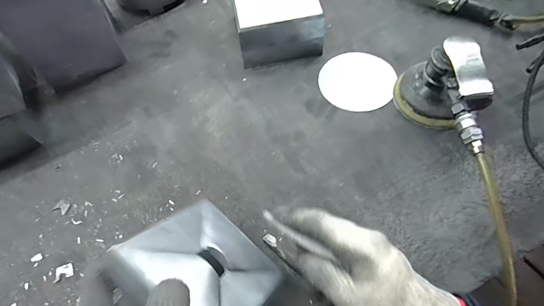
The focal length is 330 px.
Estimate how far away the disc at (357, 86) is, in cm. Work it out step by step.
Opposite edges: (317, 80), (396, 80)
Actual span ≈ 12.3 cm
Span in the image = 396 − 317 = 79 px
Distance = focal length × actual span ÷ span in the image = 330 × 12.3 ÷ 79 = 51.4 cm
